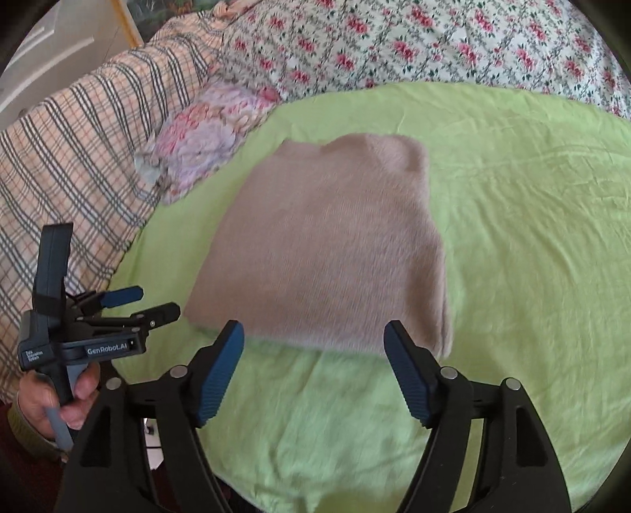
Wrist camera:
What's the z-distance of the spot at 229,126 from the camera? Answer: Around 53.9 centimeters.
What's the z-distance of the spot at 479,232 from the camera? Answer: Around 19.8 centimeters.
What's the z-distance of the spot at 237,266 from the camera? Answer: Around 21.2 centimeters.
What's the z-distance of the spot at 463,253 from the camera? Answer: Around 19.2 centimeters.
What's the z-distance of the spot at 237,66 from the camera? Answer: Around 50.9 centimeters.
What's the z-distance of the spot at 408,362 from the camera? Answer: Around 8.1 centimeters.
